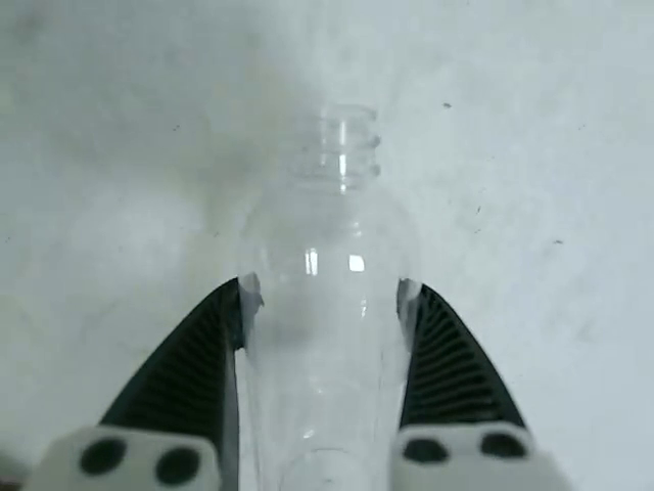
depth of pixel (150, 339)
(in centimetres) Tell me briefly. Close to 17.2 centimetres.
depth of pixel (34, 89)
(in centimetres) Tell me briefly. Close to 13.9 centimetres.
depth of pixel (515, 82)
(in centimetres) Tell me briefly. Close to 14.5 centimetres.
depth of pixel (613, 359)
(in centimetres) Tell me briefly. Close to 18.5 centimetres.
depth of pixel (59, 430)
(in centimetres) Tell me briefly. Close to 18.5 centimetres.
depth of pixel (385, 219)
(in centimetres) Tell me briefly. Close to 15.3 centimetres.
